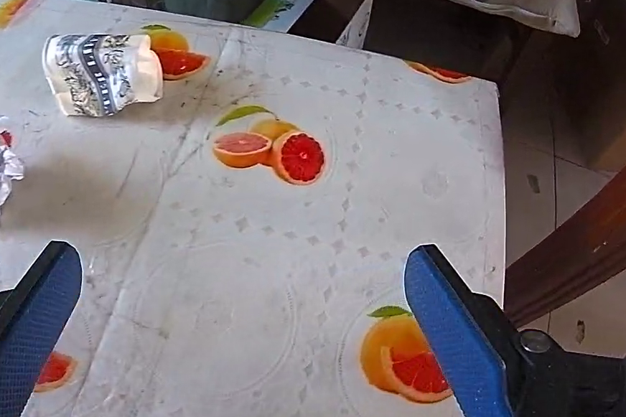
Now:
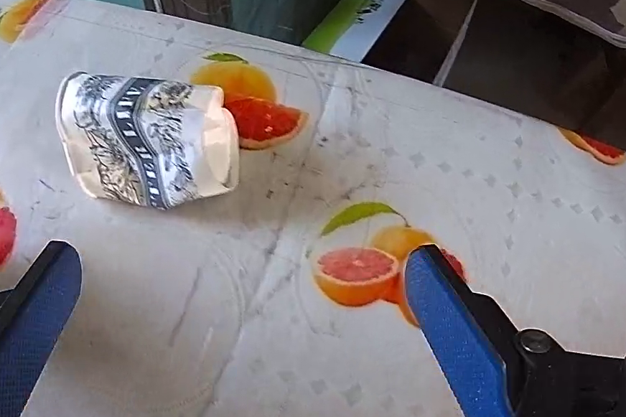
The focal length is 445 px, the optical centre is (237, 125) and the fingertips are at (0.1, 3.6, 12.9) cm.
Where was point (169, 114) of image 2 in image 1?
[115, 49]
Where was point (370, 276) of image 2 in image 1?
[251, 149]
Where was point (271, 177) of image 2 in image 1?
[184, 95]
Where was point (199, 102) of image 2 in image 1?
[135, 43]
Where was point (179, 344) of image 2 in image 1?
[123, 196]
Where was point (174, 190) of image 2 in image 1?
[119, 97]
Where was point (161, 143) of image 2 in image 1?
[111, 66]
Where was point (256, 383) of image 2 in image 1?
[175, 217]
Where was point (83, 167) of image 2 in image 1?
[61, 89]
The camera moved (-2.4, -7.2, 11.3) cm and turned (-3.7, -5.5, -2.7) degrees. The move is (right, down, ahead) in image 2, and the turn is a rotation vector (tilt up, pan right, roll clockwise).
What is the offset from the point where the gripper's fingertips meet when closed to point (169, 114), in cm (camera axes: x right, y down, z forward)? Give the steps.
Match in image 1: (115, 49)
Lens distortion: small
With the camera's turn undone = (115, 49) rotated by (3.7, 5.5, 2.7) degrees = (163, 16)
Shift in y = 16 - 114 = -98 px
Pixels from centre = 16 - 125 = -109 px
Depth = (focal length * move down - pixels from centre * move ahead) / shift = (445 * (-7.2) - (-109) * 11.3) / (-98) = (-3204 - (-1231.7)) / (-98) = -1972.3 / (-98) = 20.1 cm
Right of the camera = (x - centre x) * depth / focal length = (169 - 237) * 20.1 / 445 = -3.1 cm
Down from the camera = (y - centre y) * depth / focal length = (114 - 125) * 20.1 / 445 = -0.5 cm
From the fingertips = (right, down, depth) - fingertips = (-3.1, -0.5, 20.1) - (0.1, 3.6, 12.9) = (-3.2, -4.1, 7.2) cm
Between the fingers? no
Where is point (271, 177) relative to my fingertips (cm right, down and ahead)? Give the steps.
Match in image 1: (184, 95)
Lens distortion: small
With the camera's turn undone = (184, 95) rotated by (3.7, 5.5, 2.7) degrees = (229, 65)
Shift in y = 65 - 177 = -112 px
Pixels from centre = 65 - 125 = -60 px
Depth = (focal length * move down - pixels from centre * move ahead) / shift = (445 * (-7.2) - (-60) * 11.3) / (-112) = (-3204 - (-678)) / (-112) = -2526 / (-112) = 22.6 cm
Right of the camera = (x - centre x) * depth / focal length = (271 - 237) * 22.6 / 445 = 1.7 cm
Down from the camera = (y - centre y) * depth / focal length = (177 - 125) * 22.6 / 445 = 2.6 cm
From the fingertips = (right, down, depth) - fingertips = (1.7, 2.6, 22.6) - (0.1, 3.6, 12.9) = (1.6, -1.0, 9.7) cm
Between the fingers? no
